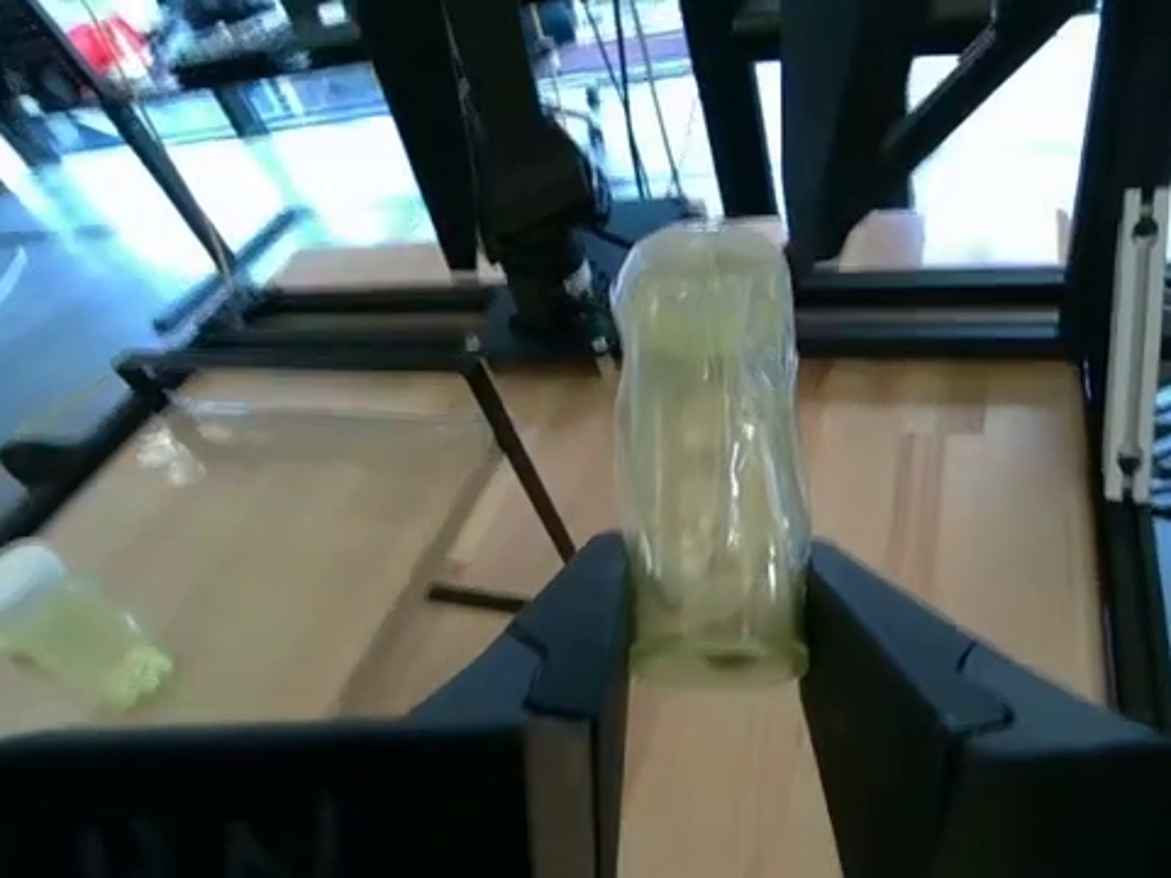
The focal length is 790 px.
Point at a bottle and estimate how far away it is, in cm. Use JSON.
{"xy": [711, 491], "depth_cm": 10.1}
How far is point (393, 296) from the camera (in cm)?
71.0
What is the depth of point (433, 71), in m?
0.112
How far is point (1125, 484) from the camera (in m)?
0.392
